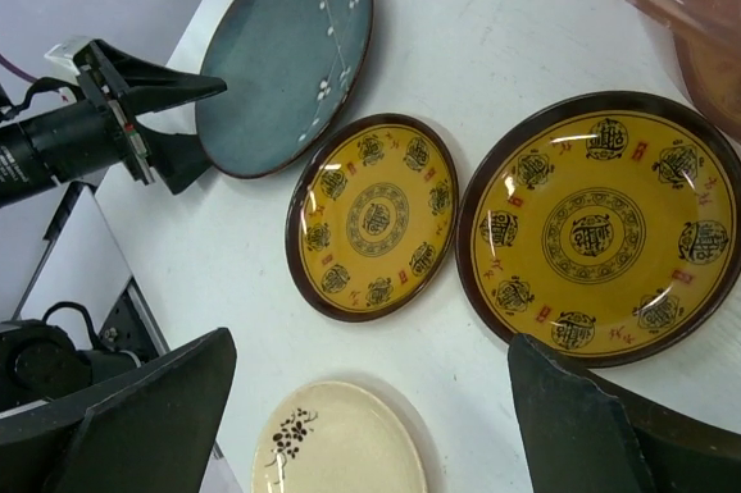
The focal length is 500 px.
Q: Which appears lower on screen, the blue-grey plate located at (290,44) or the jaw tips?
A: the jaw tips
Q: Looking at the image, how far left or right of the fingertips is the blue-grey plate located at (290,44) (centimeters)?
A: 8.8 centimetres to the left
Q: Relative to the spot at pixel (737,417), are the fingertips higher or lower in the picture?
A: higher
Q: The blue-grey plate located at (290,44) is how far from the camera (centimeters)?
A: 45.2 centimetres
